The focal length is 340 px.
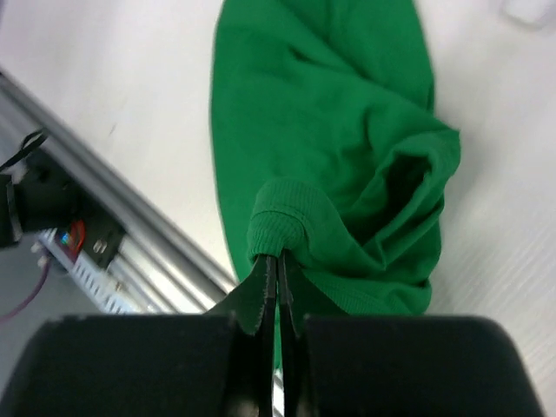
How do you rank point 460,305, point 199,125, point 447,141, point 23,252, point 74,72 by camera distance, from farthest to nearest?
point 23,252, point 74,72, point 199,125, point 460,305, point 447,141

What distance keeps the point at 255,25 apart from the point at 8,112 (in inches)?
17.41

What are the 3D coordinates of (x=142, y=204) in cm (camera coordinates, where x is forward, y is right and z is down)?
(39.1, -16.0, -0.9)

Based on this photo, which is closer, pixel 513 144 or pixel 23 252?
pixel 513 144

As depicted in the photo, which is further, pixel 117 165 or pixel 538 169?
pixel 117 165

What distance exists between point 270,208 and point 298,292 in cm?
5.4

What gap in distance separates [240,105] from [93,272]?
30.0 cm

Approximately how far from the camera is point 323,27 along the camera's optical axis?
0.262 meters

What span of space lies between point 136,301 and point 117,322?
41.3 cm

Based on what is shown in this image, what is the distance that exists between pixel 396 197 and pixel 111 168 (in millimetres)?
333

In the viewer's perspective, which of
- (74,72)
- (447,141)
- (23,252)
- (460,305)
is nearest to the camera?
(447,141)

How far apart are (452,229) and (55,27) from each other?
0.520 meters

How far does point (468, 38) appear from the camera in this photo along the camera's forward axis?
234 mm

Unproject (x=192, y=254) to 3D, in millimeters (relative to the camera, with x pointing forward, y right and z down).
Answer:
(364, -95, 45)

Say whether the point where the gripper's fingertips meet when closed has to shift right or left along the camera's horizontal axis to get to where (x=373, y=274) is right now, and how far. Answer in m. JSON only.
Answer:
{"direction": "right", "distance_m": 0.062}

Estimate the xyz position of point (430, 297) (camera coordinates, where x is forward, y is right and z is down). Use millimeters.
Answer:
(246, 108, 62)

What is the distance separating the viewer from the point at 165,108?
36.0cm

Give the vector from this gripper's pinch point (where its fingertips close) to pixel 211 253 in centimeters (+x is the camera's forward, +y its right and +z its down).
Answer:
(19.9, -7.0, 2.2)

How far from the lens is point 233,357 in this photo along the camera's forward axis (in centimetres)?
3.7

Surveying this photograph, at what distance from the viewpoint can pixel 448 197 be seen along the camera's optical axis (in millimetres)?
248

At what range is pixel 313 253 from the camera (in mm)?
156

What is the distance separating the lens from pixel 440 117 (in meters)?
0.246

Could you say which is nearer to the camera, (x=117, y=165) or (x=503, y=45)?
(x=503, y=45)

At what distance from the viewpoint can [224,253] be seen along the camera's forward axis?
1.118 feet

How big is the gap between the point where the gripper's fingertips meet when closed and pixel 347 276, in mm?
64

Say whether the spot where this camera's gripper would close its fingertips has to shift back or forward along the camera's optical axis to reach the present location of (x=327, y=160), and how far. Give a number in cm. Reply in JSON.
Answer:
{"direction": "forward", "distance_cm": 12.2}

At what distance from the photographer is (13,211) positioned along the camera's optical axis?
0.350 metres
